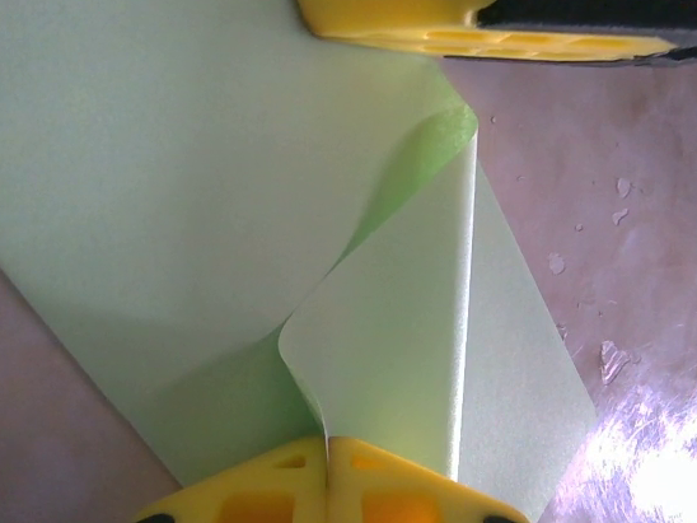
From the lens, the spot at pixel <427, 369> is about 110 millimetres away.
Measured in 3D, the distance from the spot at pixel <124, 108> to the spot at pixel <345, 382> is 62 millimetres.
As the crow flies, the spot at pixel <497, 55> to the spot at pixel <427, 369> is 68 millimetres.
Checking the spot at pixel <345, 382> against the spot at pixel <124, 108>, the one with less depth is the spot at pixel <124, 108>.
